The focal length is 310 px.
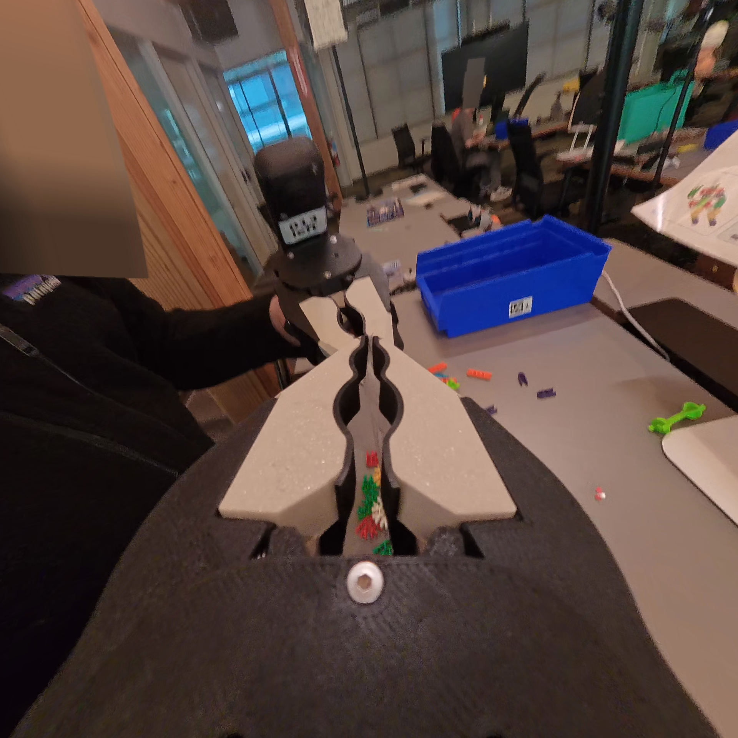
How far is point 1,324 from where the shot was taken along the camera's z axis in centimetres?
21.4

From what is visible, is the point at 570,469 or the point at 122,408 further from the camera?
the point at 570,469

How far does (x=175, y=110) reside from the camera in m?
3.308

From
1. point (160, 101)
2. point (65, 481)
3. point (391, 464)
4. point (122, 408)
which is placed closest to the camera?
point (391, 464)

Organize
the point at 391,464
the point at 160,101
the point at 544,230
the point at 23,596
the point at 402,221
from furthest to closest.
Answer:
the point at 160,101, the point at 402,221, the point at 544,230, the point at 23,596, the point at 391,464

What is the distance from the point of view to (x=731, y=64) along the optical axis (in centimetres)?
328.9

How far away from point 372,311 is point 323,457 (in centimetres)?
17.7

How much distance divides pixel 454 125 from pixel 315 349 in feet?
16.310

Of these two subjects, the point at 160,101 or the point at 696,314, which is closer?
the point at 696,314

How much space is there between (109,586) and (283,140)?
0.237m

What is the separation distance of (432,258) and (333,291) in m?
0.501

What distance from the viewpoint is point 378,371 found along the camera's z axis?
127 mm

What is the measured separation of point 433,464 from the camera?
7.4 centimetres

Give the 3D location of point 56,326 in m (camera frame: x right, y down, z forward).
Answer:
(-0.253, -0.035, 0.250)

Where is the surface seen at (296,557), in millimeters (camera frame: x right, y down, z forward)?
(-12, 32, 53)

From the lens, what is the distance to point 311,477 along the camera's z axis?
0.231 ft

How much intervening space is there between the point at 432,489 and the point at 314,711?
0.040 metres

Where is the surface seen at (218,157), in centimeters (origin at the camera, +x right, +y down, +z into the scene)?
(-200.4, -281.7, 412.2)

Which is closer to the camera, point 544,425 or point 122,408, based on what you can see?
point 122,408

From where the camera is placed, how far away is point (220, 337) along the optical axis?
41.3 centimetres

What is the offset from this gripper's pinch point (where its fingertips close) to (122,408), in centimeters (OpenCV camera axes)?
(-21.7, 4.9, 11.9)

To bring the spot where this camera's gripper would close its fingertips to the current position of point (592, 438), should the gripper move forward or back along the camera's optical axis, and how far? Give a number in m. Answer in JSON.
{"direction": "forward", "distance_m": 0.229}

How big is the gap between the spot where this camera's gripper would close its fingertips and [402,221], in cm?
185.4

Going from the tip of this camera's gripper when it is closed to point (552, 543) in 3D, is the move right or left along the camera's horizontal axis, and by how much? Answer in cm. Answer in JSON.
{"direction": "right", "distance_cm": 3.4}

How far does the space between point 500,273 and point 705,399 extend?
17.27 inches

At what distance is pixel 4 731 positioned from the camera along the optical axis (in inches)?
6.43

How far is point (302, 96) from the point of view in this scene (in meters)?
4.072
